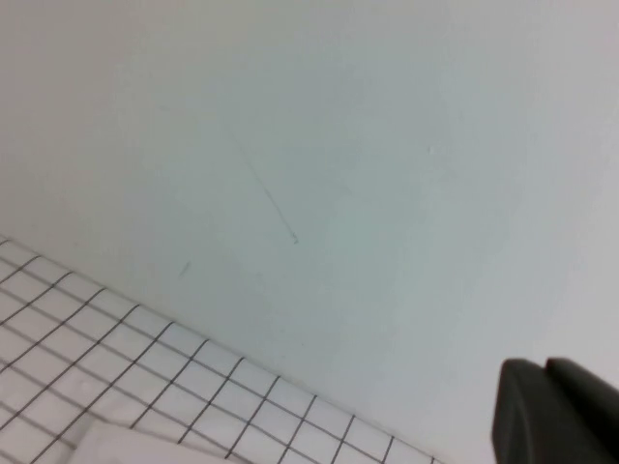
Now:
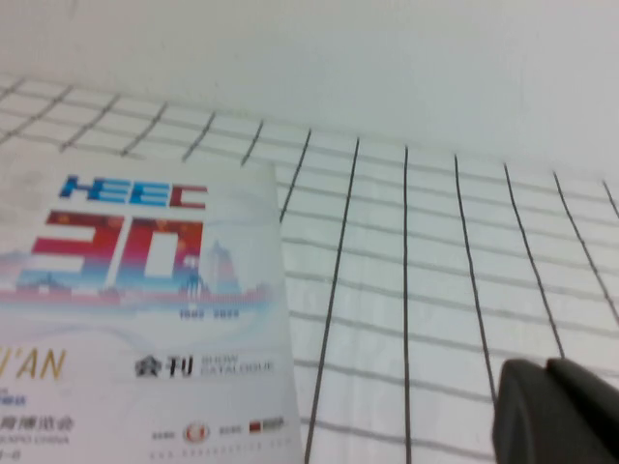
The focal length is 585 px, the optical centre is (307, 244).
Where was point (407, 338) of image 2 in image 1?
out of view
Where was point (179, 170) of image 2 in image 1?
out of view
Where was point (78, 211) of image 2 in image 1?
out of view
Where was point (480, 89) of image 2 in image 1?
hidden
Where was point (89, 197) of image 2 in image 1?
out of view
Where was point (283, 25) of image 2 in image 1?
[348, 348]
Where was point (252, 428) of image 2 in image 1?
out of view
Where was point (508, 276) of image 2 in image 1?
out of view
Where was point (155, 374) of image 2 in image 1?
out of view
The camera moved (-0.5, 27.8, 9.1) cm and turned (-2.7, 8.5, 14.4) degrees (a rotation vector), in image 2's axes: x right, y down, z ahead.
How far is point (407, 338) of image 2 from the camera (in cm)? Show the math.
In image 1: out of view, so can't triangulate
Estimated depth: about 36.3 cm
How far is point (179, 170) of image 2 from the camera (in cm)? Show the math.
In image 1: out of view, so can't triangulate
Estimated depth: about 47.6 cm
